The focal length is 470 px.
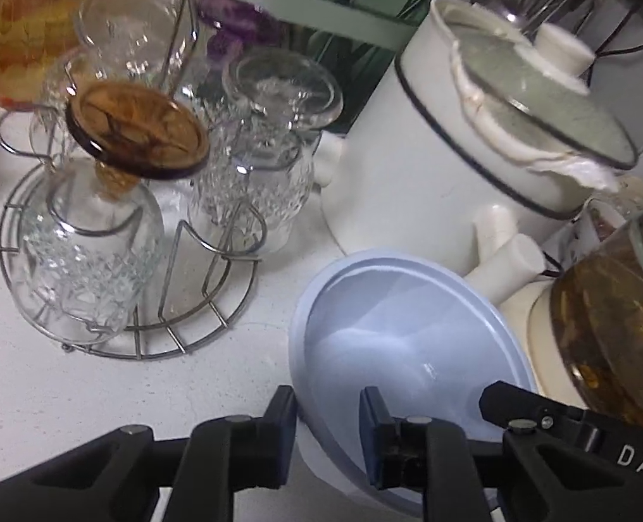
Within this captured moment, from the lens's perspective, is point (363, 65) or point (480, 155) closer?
point (480, 155)

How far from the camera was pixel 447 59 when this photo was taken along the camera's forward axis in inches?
9.82

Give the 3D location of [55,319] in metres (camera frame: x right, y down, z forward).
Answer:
(-0.149, 0.031, 0.234)

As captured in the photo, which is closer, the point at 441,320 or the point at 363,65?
the point at 441,320

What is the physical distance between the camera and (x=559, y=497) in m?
0.064

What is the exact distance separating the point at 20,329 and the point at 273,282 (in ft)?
0.551

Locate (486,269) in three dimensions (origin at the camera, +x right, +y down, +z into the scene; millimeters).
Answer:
(91, 4, 251)

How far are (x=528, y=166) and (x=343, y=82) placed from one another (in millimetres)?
191

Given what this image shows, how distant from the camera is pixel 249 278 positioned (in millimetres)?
311

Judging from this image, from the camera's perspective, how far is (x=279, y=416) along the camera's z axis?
12.0cm

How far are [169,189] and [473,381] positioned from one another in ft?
0.536

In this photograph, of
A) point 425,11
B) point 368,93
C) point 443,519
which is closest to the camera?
point 443,519

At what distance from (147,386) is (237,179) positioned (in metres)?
0.122

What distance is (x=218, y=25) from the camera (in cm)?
23.2

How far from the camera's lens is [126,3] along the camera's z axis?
0.681 ft

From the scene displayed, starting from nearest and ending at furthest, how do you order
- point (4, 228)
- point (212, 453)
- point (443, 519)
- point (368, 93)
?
point (443, 519)
point (212, 453)
point (4, 228)
point (368, 93)

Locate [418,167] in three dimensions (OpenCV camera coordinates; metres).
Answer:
(0.059, -0.057, 0.283)

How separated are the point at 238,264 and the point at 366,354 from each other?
123mm

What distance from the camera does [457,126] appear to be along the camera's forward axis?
0.256m

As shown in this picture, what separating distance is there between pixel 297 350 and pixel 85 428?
134 millimetres

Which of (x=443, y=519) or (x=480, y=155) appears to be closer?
(x=443, y=519)

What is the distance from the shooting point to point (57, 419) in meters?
0.207

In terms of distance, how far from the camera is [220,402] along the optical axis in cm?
25.5
